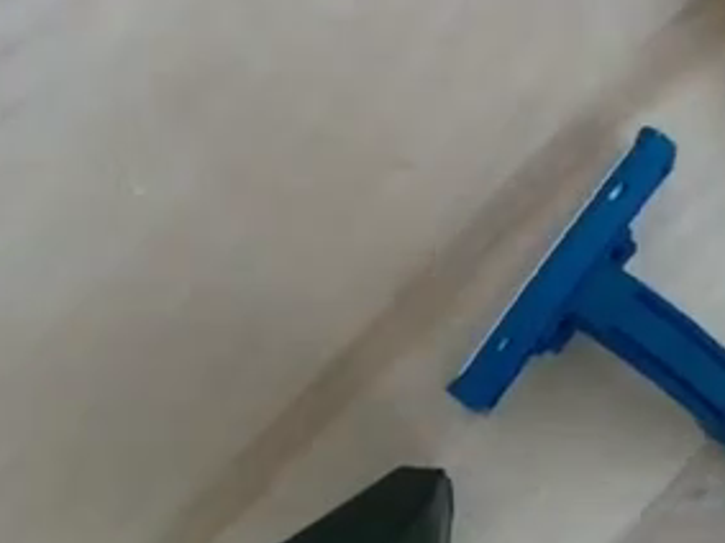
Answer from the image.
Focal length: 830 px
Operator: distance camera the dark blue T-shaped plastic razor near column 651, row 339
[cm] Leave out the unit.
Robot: 8.2
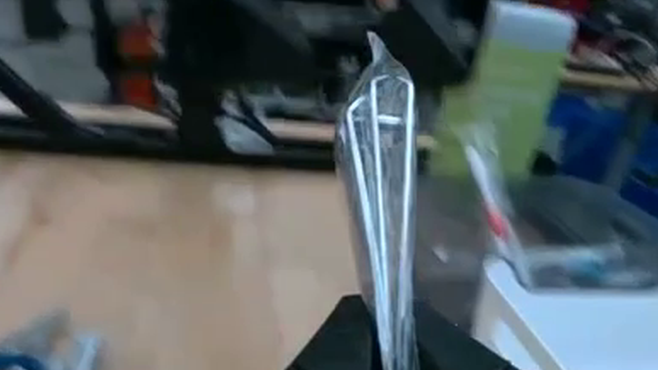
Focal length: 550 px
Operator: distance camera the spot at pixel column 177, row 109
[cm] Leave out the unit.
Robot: 60.2
